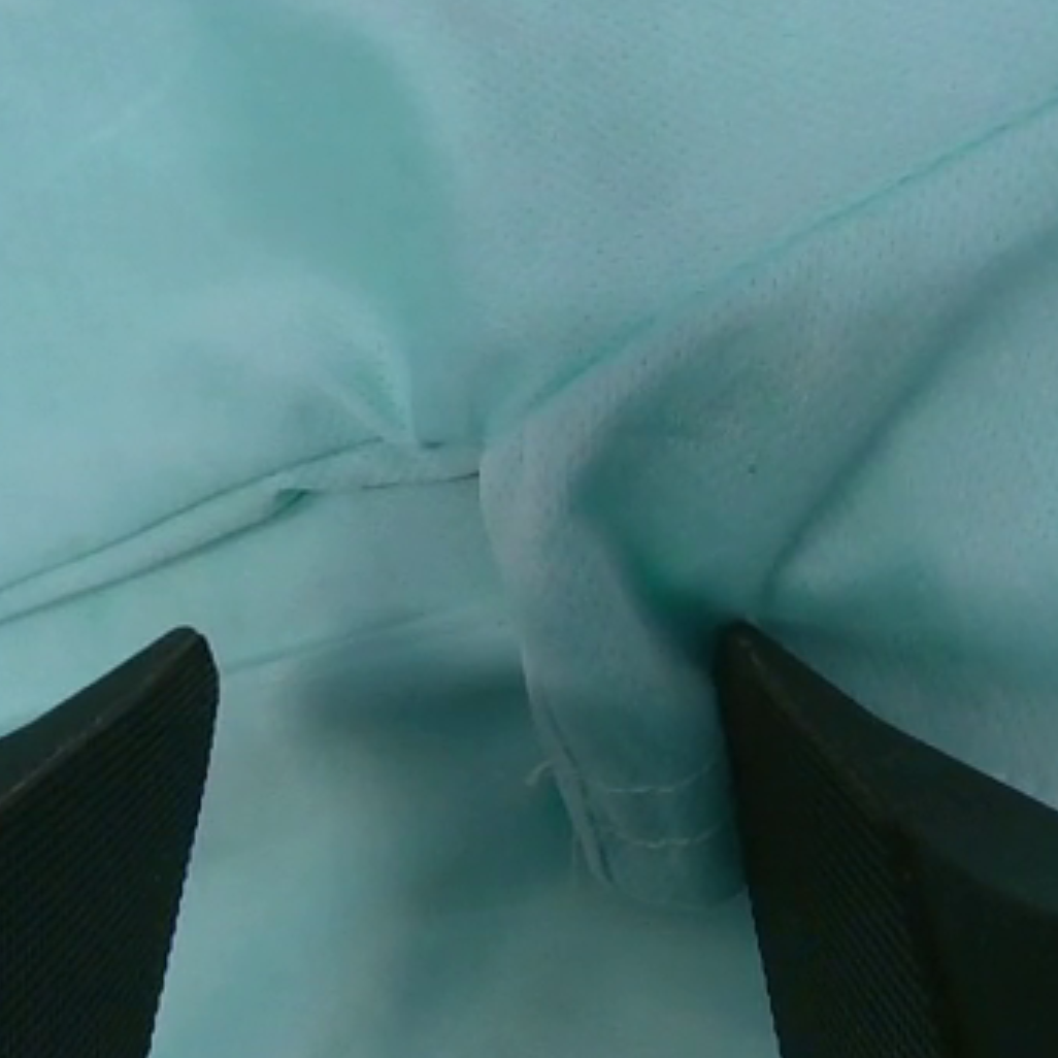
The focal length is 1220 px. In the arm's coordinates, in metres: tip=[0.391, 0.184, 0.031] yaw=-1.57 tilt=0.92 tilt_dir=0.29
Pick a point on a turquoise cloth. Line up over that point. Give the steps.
Turquoise cloth: at (515, 218)
Where the gripper would land: (508, 638)
Offset right in the image ~ 0.006 m
Offset up in the image ~ 0.055 m
Image right, in the arm's axes = (cos(yaw), sin(yaw)) = (cos(-1.57), sin(-1.57)) = (0.001, -1.000)
Image up, in the arm's axes = (-sin(yaw), cos(yaw)) = (1.000, 0.001)
Move = offset right * image right + offset up * image up = 0.006 * (0.001, -1.000) + 0.055 * (1.000, 0.001) = (0.055, -0.006) m
New position = tip + move = (0.391, 0.184) + (0.055, -0.006) = (0.446, 0.178) m
Distance to move = sqrt(0.055**2 + (-0.006)**2) = 0.055 m
Lined up already (within 0.02 m)? 0.055 >= 0.02, so no
